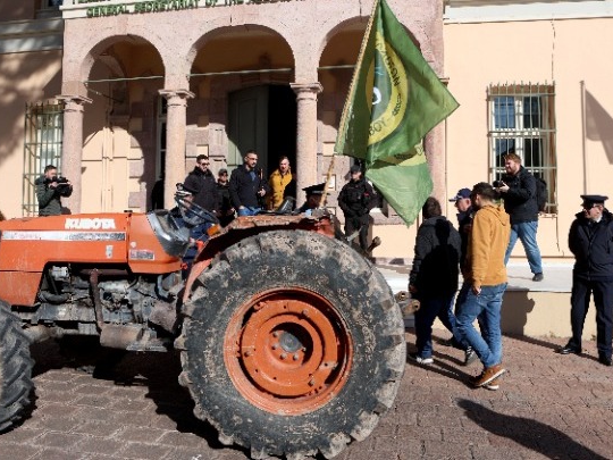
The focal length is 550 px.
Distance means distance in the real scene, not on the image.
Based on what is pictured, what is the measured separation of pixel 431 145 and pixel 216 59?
5155mm

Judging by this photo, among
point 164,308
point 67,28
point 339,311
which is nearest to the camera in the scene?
point 339,311

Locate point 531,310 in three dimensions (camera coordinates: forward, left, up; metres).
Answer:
(7.20, -2.89, -1.04)

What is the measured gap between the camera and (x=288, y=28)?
31.2ft

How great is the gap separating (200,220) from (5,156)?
10.1 meters

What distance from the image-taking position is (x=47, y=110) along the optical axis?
12023 mm

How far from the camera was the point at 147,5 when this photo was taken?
32.7 feet

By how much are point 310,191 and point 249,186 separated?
247 centimetres

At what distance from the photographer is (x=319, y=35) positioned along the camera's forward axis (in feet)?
30.8

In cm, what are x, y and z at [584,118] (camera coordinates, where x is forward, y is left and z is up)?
(1010, -498, 200)

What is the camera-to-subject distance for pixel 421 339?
5812 mm

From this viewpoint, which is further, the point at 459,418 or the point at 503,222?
the point at 503,222

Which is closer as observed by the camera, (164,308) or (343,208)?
(164,308)

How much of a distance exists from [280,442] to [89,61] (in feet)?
30.7

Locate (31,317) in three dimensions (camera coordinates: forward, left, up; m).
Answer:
(4.09, 2.08, -0.66)

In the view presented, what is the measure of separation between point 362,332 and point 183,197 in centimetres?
169

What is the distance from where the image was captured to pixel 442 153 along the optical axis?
31.5 feet

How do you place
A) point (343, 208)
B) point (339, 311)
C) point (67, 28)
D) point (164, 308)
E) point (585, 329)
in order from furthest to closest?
point (67, 28), point (343, 208), point (585, 329), point (164, 308), point (339, 311)

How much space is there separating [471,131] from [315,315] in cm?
803

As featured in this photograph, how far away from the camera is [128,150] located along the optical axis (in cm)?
1192

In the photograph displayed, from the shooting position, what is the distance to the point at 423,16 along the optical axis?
29.7ft

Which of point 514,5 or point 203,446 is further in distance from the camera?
point 514,5

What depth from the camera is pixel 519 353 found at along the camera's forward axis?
6244 millimetres
